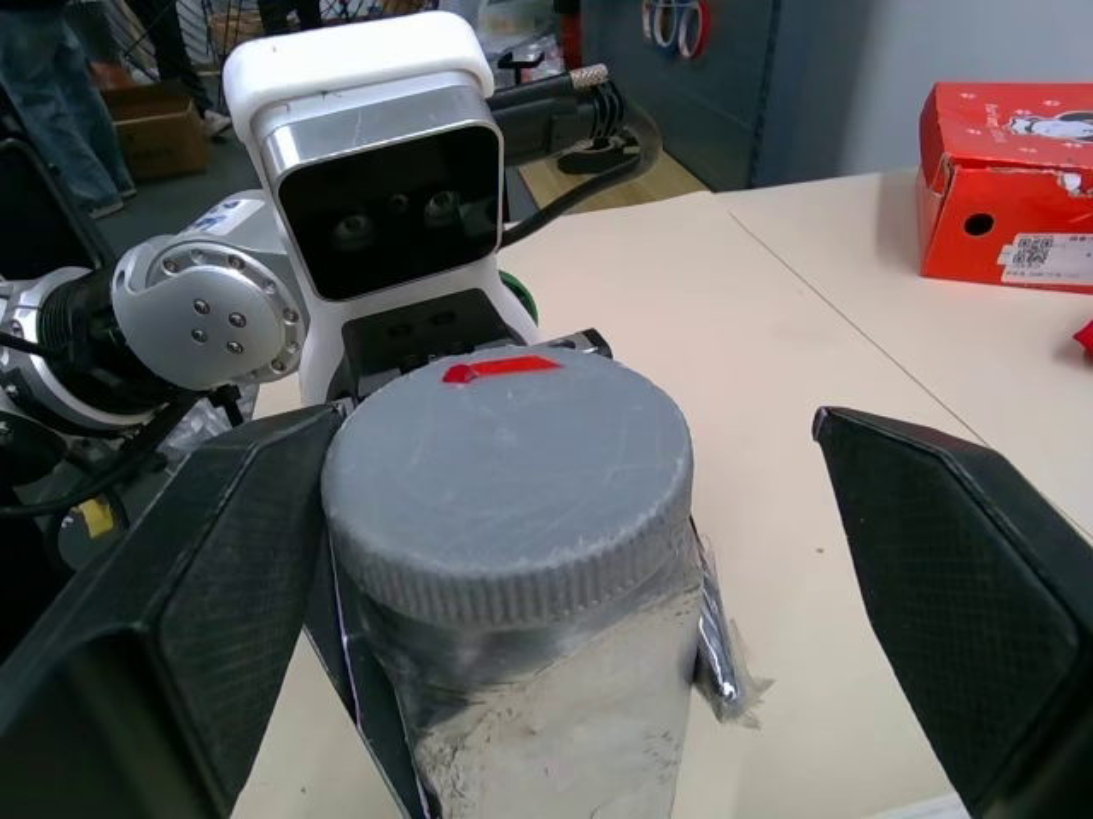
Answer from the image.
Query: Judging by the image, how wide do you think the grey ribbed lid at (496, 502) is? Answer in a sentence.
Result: From the image, the width of the grey ribbed lid at (496, 502) is estimated at 4.1 centimetres.
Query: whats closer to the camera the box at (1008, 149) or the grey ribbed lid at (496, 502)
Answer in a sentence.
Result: Measured from the camera, the closer of the box at (1008, 149) and the grey ribbed lid at (496, 502) is the grey ribbed lid.
